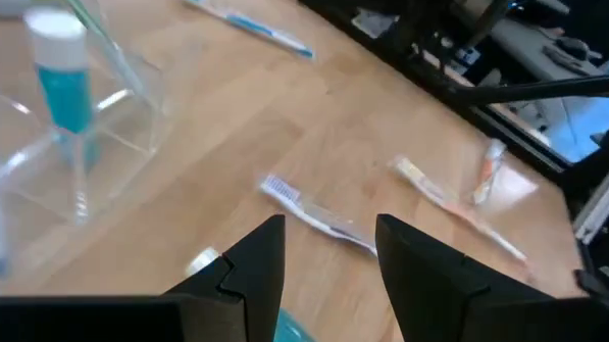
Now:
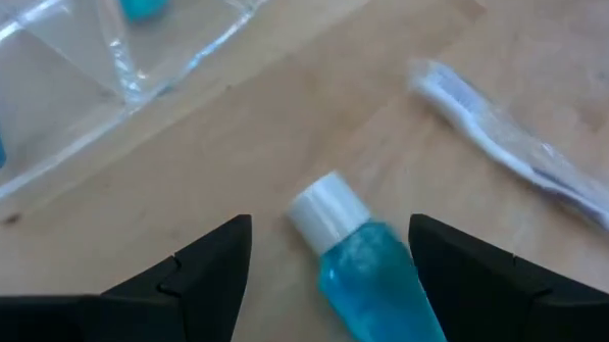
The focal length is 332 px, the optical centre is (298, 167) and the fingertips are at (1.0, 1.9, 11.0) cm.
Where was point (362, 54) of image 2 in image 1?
[225, 171]
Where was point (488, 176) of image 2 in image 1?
[308, 235]
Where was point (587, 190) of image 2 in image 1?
[361, 235]
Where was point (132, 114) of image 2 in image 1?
[78, 231]
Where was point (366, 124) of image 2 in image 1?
[231, 214]
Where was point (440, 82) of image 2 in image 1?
[271, 185]
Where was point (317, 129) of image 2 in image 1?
[199, 221]
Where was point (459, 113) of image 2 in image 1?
[285, 202]
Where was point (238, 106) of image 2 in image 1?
[148, 215]
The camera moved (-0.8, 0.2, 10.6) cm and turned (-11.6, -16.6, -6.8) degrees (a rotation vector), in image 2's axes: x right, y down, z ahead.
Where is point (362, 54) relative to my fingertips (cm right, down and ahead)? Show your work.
Match in image 1: (225, 171)
Lens distortion: small
Corrected for the turn = (225, 171) rotated by (11.6, 16.6, 6.8) degrees = (326, 100)
Parallax in y = 100 - 54 = 46 px
Pixels from centre = 100 - 167 = -67 px
Depth = (focal length * move down - pixels from centre * move ahead) / parallax = (332 * 0.2 - (-67) * 10.6) / 46 = (66.4 - (-710.2)) / 46 = 776.6 / 46 = 16.9 cm
Right of the camera = (x - centre x) * depth / focal length = (362 - 298) * 16.9 / 332 = 3.3 cm
Down from the camera = (y - centre y) * depth / focal length = (54 - 167) * 16.9 / 332 = -5.8 cm
From the fingertips = (right, down, depth) - fingertips = (3.3, -5.8, 16.9) - (1.0, 1.9, 11.0) = (2.3, -7.7, 5.9) cm
Between the fingers? no
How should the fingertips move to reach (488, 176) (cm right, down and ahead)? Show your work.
Match in image 1: (308, 235)
Lens distortion: small
Corrected for the turn = (308, 235) rotated by (11.6, 16.6, 6.8) degrees = (402, 175)
Parallax in x = 402 - 488 = -86 px
Pixels from centre = 402 - 298 = 104 px
Depth = (focal length * move right - pixels from centre * move ahead) / parallax = (332 * (-0.8) - 104 * 10.6) / (-86) = (-265.6 - 1102.4) / (-86) = -1368 / (-86) = 15.9 cm
Right of the camera = (x - centre x) * depth / focal length = (488 - 298) * 15.9 / 332 = 9.1 cm
Down from the camera = (y - centre y) * depth / focal length = (176 - 167) * 15.9 / 332 = 0.4 cm
From the fingertips = (right, down, depth) - fingertips = (9.1, 0.4, 15.9) - (1.0, 1.9, 11.0) = (8.1, -1.5, 4.9) cm
Between the fingers? no
